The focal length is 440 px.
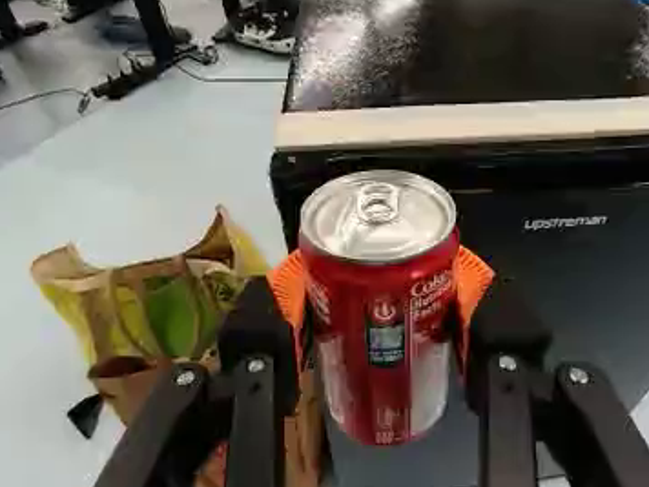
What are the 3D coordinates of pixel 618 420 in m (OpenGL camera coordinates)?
(0.074, -0.044, -0.107)

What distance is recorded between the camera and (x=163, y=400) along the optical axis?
12.8cm

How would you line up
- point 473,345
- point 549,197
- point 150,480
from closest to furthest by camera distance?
1. point 150,480
2. point 473,345
3. point 549,197

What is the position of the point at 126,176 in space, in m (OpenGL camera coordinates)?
(-0.714, 0.254, -1.675)

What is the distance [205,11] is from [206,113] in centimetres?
134.1

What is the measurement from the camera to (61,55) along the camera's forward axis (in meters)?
2.483

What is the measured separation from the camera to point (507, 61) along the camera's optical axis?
1.362 feet

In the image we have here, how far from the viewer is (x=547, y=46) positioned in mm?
433

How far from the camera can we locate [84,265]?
99.1 cm

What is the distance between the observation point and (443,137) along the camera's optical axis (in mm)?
331

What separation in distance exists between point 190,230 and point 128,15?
227.1 centimetres

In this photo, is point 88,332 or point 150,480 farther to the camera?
point 88,332

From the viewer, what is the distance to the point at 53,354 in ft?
3.945

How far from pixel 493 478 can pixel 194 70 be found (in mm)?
2432

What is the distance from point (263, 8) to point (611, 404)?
8.455ft

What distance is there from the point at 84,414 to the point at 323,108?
3.291ft

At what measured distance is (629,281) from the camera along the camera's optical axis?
1.320 feet

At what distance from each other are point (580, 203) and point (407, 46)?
9.91 inches

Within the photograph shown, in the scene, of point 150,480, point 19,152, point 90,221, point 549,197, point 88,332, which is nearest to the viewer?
point 150,480

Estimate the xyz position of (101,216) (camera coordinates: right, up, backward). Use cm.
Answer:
(-72.7, 9.8, -153.7)

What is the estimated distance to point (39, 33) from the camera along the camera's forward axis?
2750 mm

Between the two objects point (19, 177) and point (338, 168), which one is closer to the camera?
point (338, 168)

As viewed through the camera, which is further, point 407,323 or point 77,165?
point 77,165
